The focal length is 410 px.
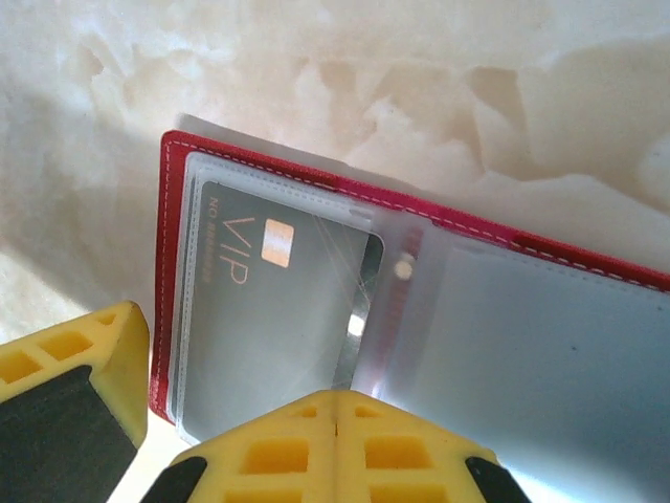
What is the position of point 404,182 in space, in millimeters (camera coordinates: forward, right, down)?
(96, 16, -17)

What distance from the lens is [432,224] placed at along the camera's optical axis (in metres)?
0.094

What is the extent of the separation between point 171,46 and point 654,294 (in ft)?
0.450

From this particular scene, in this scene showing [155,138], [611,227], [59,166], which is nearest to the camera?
[611,227]

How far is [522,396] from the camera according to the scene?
0.302ft

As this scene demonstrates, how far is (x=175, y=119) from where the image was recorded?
127 mm

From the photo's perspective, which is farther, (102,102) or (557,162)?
(102,102)

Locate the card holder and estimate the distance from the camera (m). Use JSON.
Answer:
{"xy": [160, 272], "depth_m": 0.139}

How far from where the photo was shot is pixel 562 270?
3.32 inches

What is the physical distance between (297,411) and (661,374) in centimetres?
7.1

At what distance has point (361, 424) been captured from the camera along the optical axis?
2.92 inches

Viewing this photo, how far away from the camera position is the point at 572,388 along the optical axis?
86 millimetres

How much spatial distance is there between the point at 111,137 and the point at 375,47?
0.101 meters

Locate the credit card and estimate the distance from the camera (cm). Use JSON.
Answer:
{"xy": [284, 315], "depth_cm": 11.8}

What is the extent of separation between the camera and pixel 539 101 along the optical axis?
80 millimetres

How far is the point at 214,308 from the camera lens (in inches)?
5.11

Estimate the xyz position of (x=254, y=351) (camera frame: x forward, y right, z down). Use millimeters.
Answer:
(125, -24, 29)

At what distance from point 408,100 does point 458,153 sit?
1.6cm

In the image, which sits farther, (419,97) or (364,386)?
(364,386)
